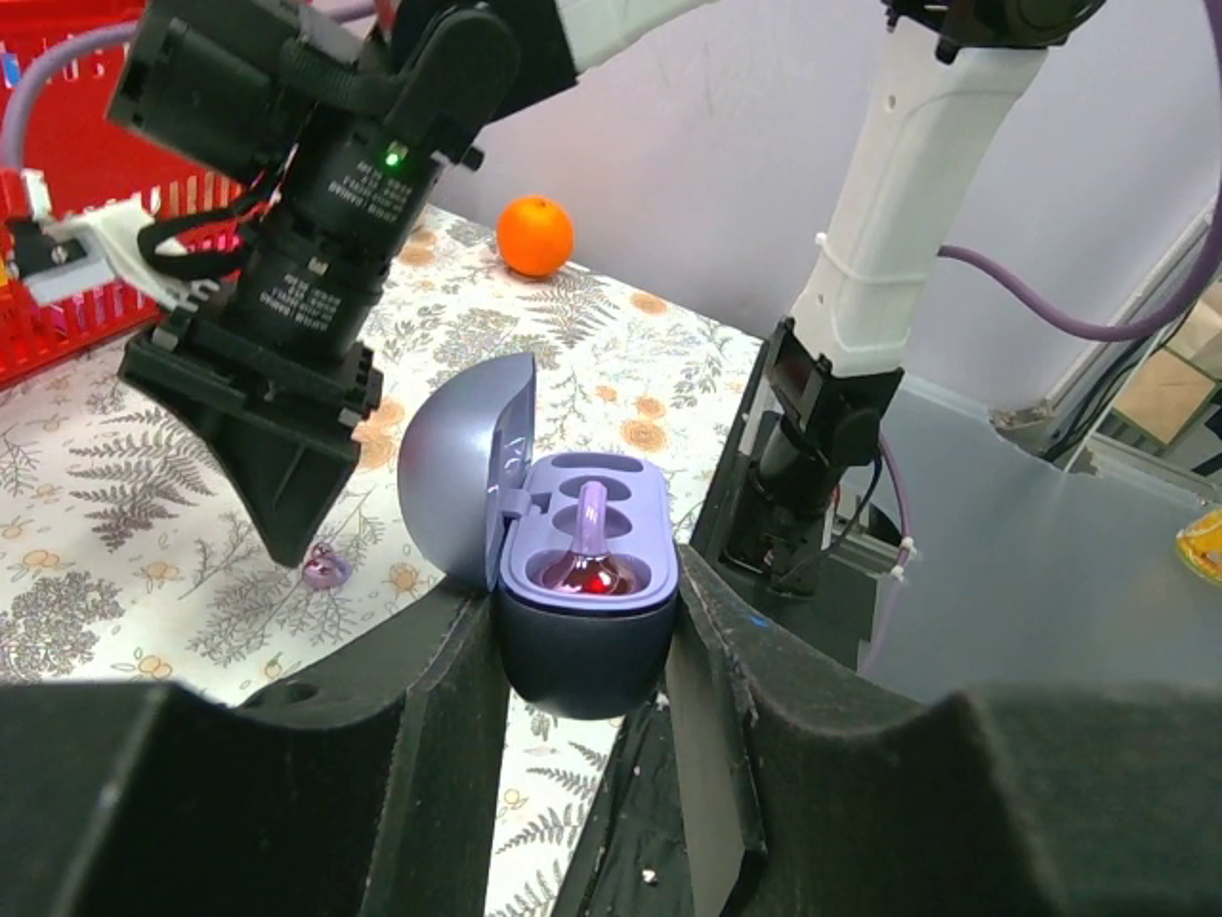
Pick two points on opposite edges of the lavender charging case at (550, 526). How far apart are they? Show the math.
Physical size ≈ 5.5 cm
Edges: (451, 380), (656, 682)
Size in pixels = √((656 - 451)² + (682 - 380)²) = 365 px
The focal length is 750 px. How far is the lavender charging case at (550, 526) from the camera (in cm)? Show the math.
Depth = focal length × physical size / size in pixels = 750 × 5.5 / 365 = 11.3 cm
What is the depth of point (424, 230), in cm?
77.1
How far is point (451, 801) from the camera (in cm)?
8.5
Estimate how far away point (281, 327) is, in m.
0.306
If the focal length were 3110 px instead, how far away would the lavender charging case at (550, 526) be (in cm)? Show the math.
Depth = focal length × physical size / size in pixels = 3110 × 5.5 / 365 = 46.9 cm
